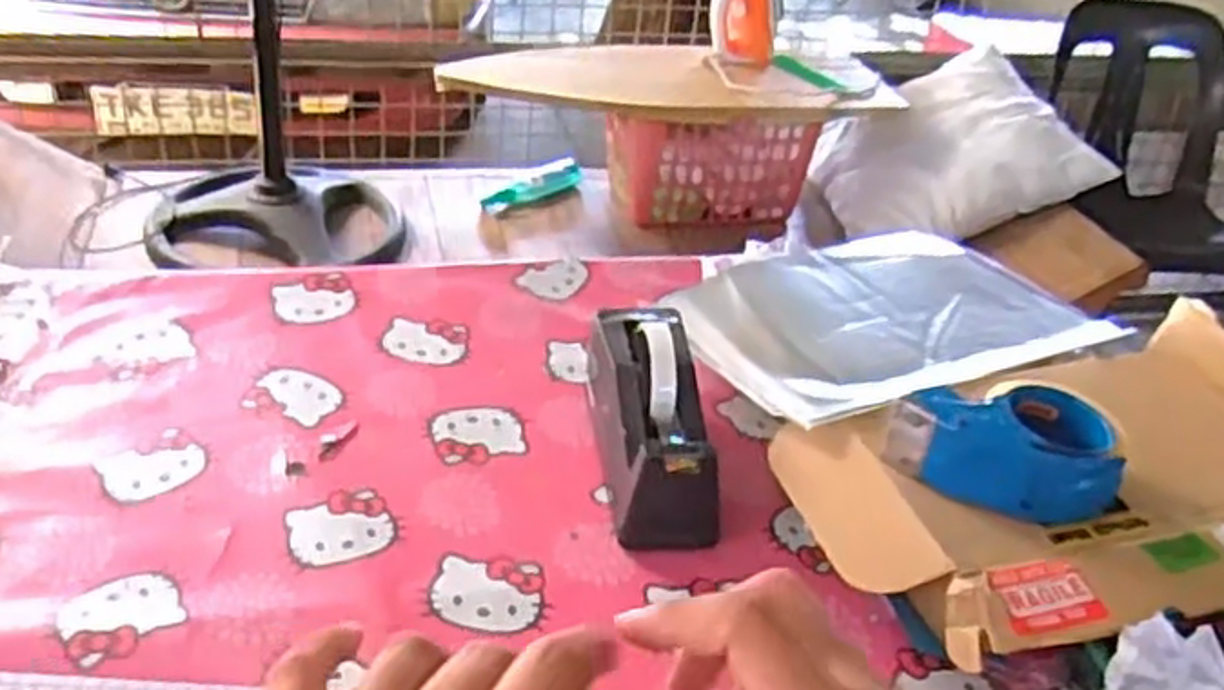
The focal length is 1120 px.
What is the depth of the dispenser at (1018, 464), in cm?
82.5
